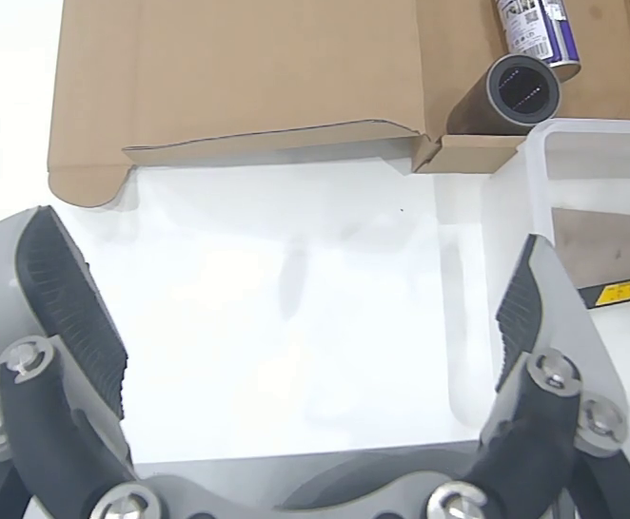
So how far away from us is pixel column 51, row 321 in this picture? (Unit: inches) About 3.5 inches.
So how far away from us is pixel column 202, row 272 in this picture? (Unit: inches) About 13.0 inches.
So how far away from us is pixel column 401, row 158 in this picture? (Unit: inches) About 13.7 inches.
